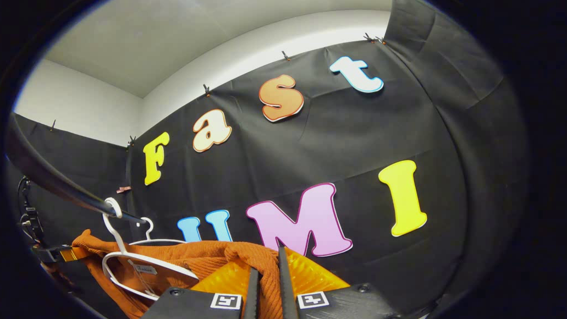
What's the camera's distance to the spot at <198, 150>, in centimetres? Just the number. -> 77.6
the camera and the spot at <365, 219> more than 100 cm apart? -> No
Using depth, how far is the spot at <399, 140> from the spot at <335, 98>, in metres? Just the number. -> 0.327
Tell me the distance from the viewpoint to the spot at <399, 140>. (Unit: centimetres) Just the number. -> 55.3
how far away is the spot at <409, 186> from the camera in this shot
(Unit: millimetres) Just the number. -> 485
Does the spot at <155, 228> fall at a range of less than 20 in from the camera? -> No
